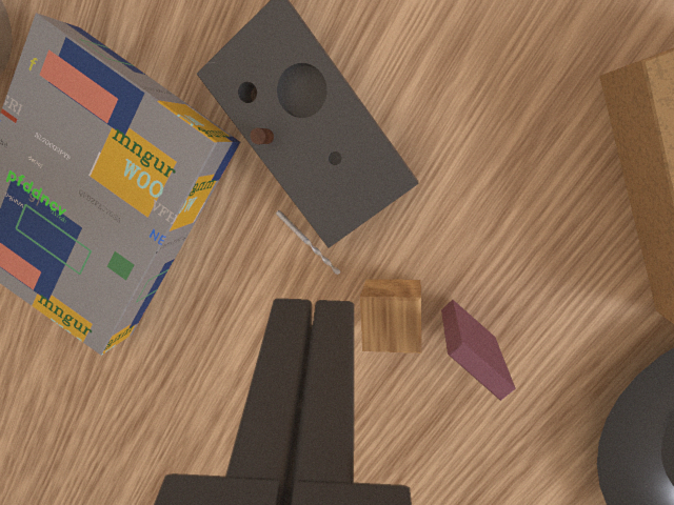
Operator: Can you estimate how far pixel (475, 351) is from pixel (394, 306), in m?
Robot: Approx. 0.04 m
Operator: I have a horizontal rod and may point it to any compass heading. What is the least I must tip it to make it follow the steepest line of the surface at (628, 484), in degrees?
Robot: Approx. 13°
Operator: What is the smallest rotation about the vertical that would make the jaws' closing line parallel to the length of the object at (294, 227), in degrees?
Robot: Approx. 43°
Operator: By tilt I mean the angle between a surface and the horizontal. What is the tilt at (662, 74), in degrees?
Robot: Approx. 0°
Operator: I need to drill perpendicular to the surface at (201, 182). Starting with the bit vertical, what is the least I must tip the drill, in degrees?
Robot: Approx. 89°
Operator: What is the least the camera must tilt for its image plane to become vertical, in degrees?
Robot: Approx. 72°
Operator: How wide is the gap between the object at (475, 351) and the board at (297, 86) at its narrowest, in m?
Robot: Approx. 0.07 m
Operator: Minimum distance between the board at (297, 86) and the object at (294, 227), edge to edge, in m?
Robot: Approx. 0.01 m
